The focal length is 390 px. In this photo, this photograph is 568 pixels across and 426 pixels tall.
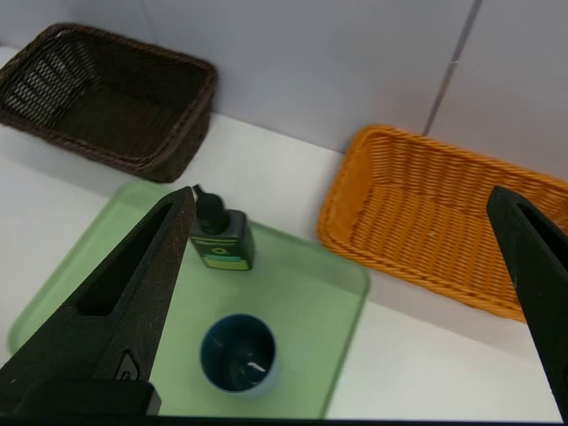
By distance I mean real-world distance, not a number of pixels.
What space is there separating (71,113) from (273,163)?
0.349 metres

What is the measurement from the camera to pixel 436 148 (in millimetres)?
490

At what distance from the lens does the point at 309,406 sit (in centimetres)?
42.2

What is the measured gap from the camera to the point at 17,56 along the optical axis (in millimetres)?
581

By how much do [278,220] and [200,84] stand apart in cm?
23.7

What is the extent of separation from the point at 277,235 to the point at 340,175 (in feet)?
0.409

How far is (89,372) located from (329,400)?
1.358 ft

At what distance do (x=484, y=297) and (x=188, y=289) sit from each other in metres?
0.350

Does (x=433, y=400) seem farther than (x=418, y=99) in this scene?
No

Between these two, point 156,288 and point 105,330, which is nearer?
point 105,330

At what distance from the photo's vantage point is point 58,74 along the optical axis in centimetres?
63.3

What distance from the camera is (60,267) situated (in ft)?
1.719

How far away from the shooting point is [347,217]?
1.647 feet

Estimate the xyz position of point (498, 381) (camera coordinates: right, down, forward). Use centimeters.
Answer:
(24.8, 19.5, 42.5)

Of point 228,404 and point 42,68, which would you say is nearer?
point 228,404

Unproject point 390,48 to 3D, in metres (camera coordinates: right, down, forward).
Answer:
(0.120, -0.183, 0.421)

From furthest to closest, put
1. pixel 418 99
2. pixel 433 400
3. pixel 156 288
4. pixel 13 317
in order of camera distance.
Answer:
pixel 13 317
pixel 418 99
pixel 433 400
pixel 156 288

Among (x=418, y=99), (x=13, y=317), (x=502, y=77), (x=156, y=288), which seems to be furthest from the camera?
(x=13, y=317)

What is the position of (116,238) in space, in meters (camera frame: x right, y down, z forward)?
(-0.230, 0.036, 0.542)

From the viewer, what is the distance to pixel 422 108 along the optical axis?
0.470m

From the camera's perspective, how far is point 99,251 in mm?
534

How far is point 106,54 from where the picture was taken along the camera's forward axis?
2.037 ft

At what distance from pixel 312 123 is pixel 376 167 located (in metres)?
0.118
